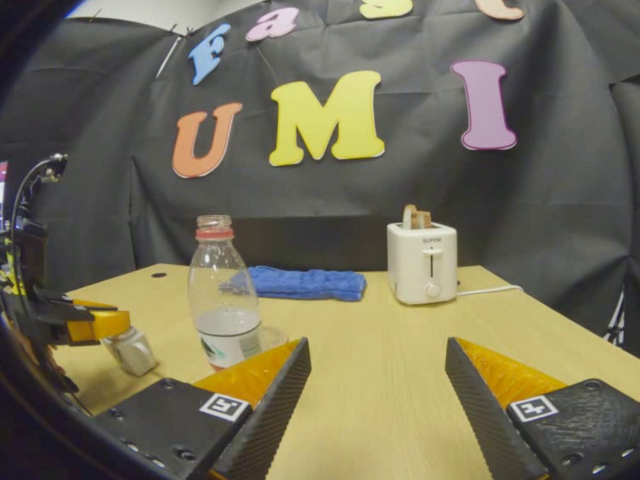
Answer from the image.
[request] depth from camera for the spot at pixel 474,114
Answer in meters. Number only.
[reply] 0.552
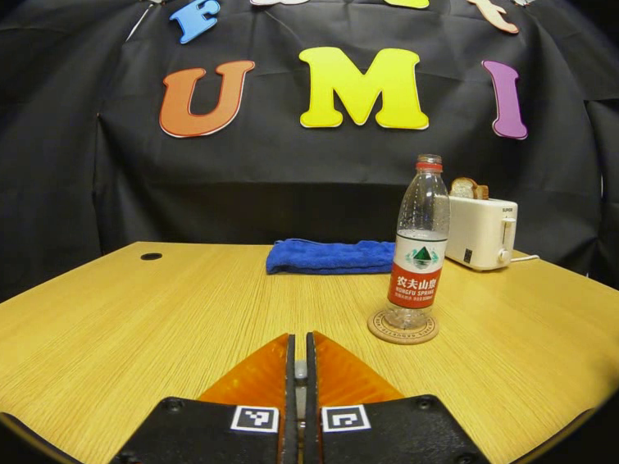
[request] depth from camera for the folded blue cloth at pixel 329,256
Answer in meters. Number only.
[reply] 0.510
